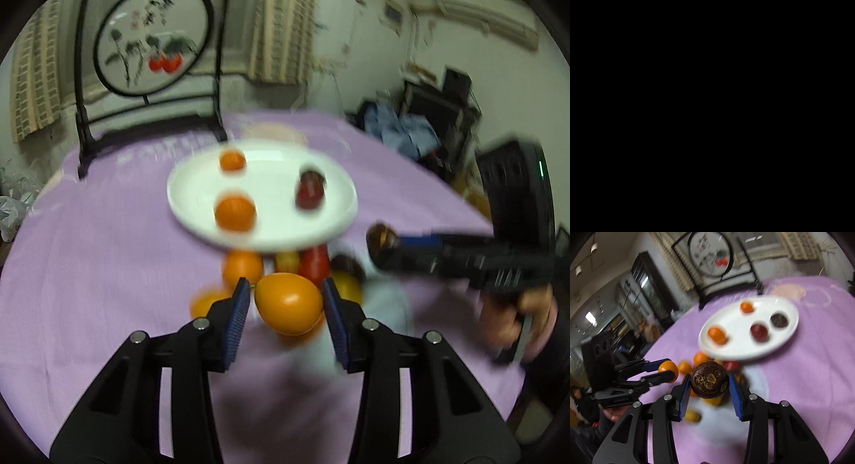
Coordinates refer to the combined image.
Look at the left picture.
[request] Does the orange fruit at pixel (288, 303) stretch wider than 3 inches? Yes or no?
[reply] no
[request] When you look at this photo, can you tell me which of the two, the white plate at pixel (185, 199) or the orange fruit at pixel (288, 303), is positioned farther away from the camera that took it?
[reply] white plate
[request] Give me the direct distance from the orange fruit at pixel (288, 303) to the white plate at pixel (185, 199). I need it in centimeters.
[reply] 22.1
